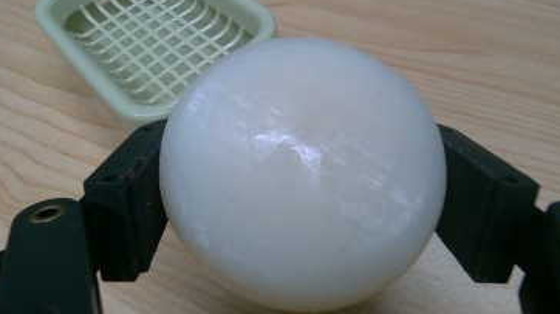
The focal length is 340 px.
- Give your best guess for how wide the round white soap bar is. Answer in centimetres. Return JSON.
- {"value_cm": 6.0}
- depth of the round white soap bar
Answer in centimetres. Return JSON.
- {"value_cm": 6.8}
